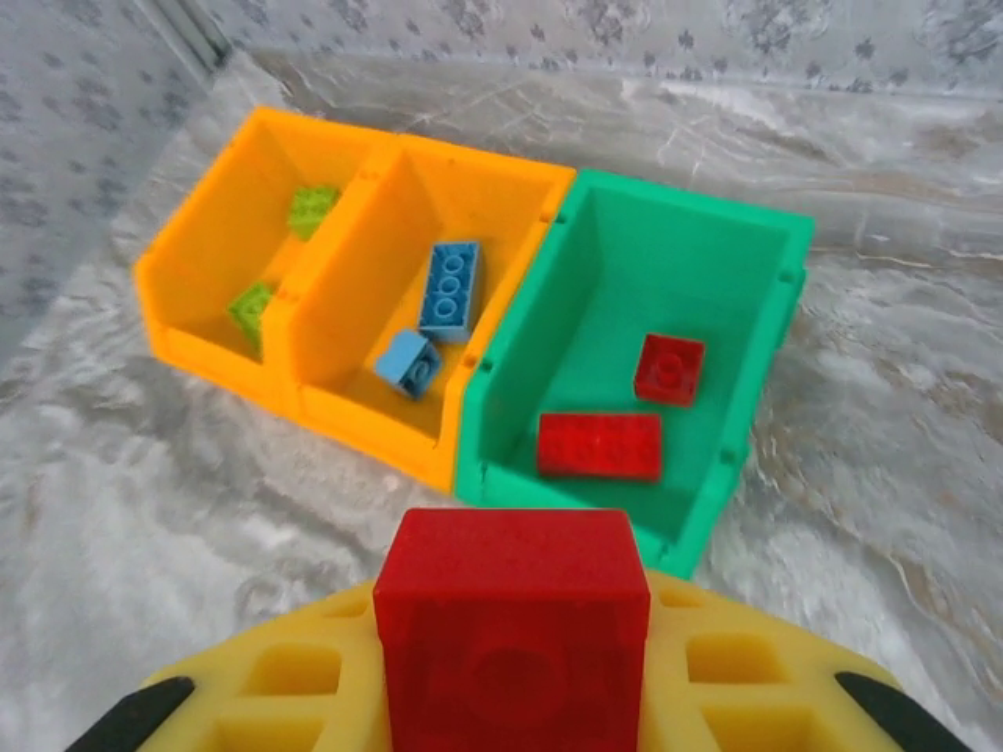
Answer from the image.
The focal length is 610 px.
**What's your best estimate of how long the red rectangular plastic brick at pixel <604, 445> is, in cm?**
About 6.3 centimetres.

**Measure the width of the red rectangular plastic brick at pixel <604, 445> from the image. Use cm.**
About 3.2 centimetres.

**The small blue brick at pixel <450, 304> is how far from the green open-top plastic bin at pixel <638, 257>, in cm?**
About 11.6 centimetres.

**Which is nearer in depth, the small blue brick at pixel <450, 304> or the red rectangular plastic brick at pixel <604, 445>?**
The red rectangular plastic brick.

